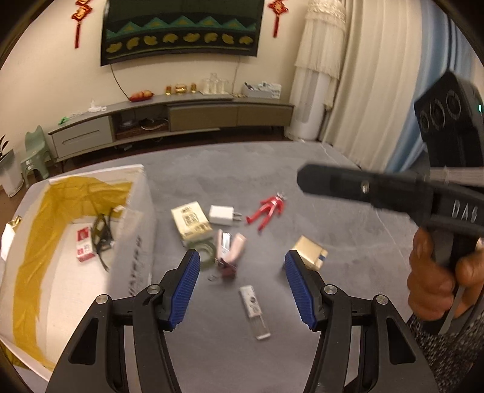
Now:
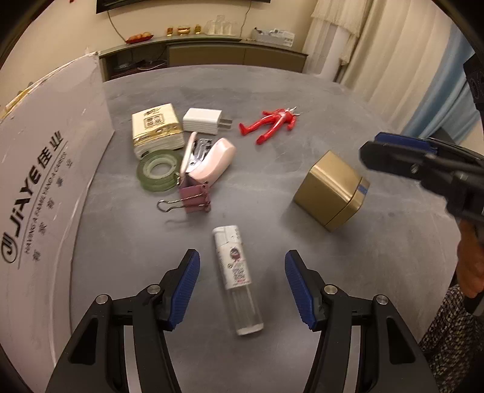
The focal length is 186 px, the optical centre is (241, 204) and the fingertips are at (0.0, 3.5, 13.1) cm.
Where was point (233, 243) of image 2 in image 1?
[251, 294]
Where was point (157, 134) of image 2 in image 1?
[196, 231]
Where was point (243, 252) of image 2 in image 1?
[257, 299]
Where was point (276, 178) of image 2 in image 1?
[272, 253]
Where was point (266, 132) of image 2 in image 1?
[264, 219]
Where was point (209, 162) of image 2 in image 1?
[233, 251]
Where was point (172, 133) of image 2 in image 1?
[206, 229]
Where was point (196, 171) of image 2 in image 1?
[226, 257]
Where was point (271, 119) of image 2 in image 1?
[267, 208]
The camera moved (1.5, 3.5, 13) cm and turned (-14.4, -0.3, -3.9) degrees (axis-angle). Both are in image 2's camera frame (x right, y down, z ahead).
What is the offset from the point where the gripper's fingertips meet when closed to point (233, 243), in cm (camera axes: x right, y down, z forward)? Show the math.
In image 1: (251, 294)
Lens distortion: small
With the camera's turn undone = (251, 294) rotated by (14.4, 0.3, 3.9) degrees = (247, 242)
Shift in x = 247 - 233 = 14 px
Pixels from centre = 247 - 241 = 6 px
Depth = (focal length * move right - pixels from centre * move ahead) / shift = (186 * 1.5 - 6 * 13) / 14 = (279 - 78) / 14 = 201 / 14 = 14.4 cm
Right of the camera = (x - centre x) * depth / focal length = (233 - 241) * 14.4 / 186 = -0.6 cm
Down from the camera = (y - centre y) * depth / focal length = (243 - 204) * 14.4 / 186 = 3.0 cm
Offset = (right, down, depth) - fingertips = (-0.6, 3.0, 14.4) - (0.0, 3.5, 13.1) = (-0.6, -0.5, 1.3) cm
Between the fingers? maybe
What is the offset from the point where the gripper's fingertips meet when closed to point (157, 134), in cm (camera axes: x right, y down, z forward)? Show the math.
In image 1: (196, 231)
Lens distortion: too large to triangulate
Depth ≈ 16.9 cm
Right of the camera ≈ -8.8 cm
Down from the camera ≈ -7.3 cm
Offset = (right, down, depth) - fingertips = (-8.8, -7.3, 16.9) - (0.0, 3.5, 13.1) = (-8.8, -10.8, 3.8) cm
Between the fingers? no
